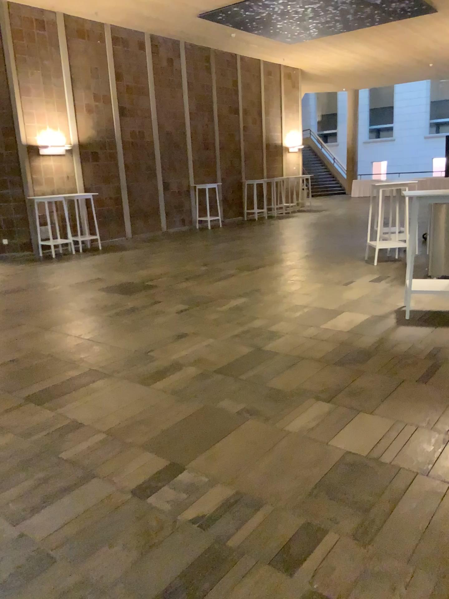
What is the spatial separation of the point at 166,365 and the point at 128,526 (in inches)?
73.5

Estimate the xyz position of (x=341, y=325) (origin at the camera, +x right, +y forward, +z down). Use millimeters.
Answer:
(1119, 4727, 307)

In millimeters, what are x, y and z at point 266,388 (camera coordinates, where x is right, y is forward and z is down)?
(301, 3486, 668)

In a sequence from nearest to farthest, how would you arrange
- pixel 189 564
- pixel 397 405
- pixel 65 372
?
1. pixel 189 564
2. pixel 397 405
3. pixel 65 372

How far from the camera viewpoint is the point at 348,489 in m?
2.35

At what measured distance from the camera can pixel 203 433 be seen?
9.63 ft

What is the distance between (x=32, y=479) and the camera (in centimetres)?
256

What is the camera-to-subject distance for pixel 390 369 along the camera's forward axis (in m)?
3.68

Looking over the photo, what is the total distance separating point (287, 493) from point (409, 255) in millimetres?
3059

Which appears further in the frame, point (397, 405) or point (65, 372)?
point (65, 372)

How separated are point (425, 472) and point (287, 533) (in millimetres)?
808

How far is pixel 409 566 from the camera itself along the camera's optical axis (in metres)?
1.89

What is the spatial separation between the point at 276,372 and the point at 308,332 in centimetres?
96

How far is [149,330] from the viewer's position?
15.9 feet

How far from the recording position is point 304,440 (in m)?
2.80

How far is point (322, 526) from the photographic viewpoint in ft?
6.95

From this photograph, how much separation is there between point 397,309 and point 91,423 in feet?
10.6

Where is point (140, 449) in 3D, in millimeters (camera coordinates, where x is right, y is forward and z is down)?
(-465, 2787, 874)

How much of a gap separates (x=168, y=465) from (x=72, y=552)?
0.68 m

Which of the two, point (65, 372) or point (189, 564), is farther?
point (65, 372)

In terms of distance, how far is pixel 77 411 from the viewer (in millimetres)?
3285

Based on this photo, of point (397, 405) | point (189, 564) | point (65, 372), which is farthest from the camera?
point (65, 372)
